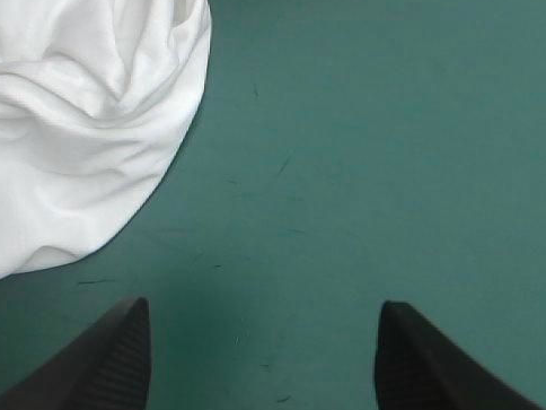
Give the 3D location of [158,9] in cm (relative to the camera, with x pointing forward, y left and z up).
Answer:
(34.2, 7.1, 12.1)

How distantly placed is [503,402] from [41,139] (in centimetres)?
32.6

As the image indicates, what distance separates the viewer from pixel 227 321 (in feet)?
1.155

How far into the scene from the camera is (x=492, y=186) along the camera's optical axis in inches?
15.36

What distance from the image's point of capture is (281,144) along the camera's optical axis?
0.373 meters

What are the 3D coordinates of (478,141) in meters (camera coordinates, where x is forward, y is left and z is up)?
(0.393, -0.143, 0.044)

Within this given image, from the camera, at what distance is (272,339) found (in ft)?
1.164

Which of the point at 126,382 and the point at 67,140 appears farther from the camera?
the point at 67,140

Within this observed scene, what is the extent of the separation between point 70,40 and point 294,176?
6.70 inches

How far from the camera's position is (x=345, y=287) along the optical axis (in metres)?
0.366

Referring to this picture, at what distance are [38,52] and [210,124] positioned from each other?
0.387ft

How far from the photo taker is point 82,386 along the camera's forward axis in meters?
0.083

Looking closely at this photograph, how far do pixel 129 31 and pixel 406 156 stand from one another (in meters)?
0.203

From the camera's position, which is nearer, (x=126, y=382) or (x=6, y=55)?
(x=126, y=382)

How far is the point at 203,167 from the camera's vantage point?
0.363 m

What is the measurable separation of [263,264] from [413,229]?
104 mm

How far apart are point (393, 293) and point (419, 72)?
0.155 meters

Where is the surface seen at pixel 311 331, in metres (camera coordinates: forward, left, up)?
(0.359, -0.025, -0.081)

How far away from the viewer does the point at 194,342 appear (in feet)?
1.141

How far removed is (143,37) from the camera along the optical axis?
351 millimetres
